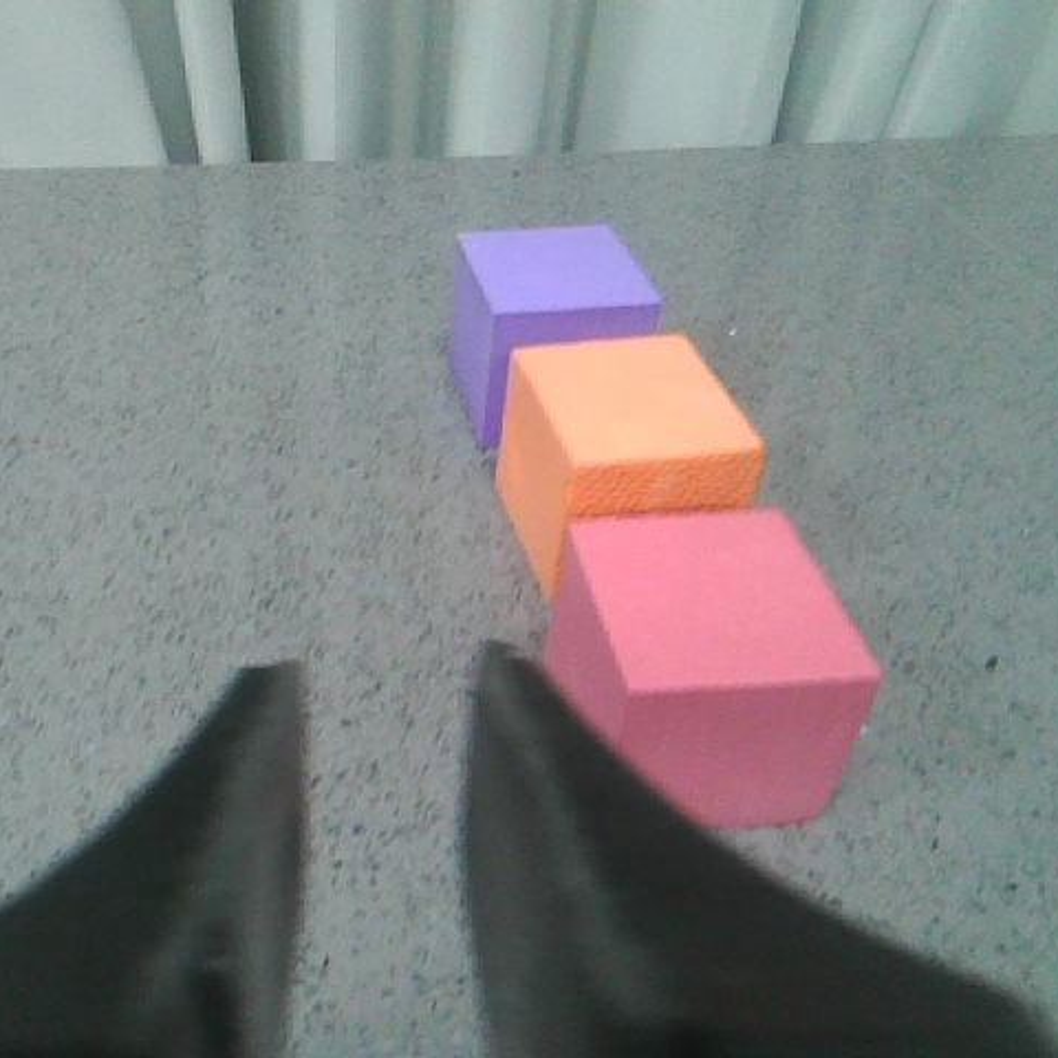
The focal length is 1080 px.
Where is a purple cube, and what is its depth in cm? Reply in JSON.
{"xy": [532, 285], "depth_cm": 38.5}
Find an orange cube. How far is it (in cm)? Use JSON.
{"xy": [620, 424], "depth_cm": 32.0}
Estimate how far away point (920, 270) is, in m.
0.522
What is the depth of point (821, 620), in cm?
26.0
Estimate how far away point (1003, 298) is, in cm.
50.0
